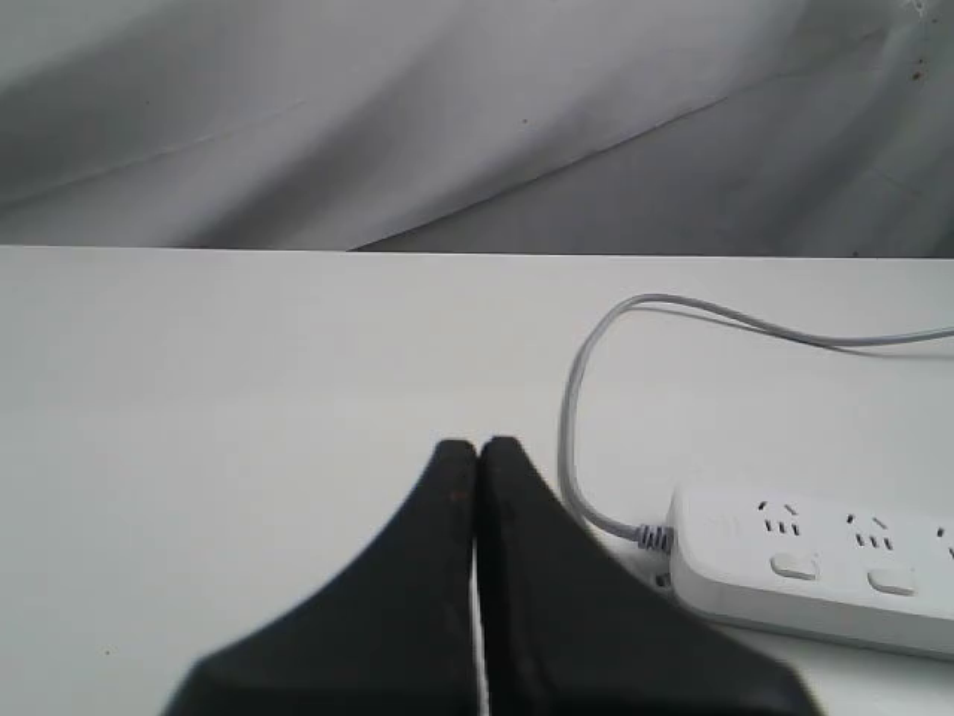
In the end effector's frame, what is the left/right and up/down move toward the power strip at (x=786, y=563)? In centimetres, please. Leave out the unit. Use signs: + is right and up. 13.6, -14.1
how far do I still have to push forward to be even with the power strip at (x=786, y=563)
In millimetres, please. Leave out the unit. 168
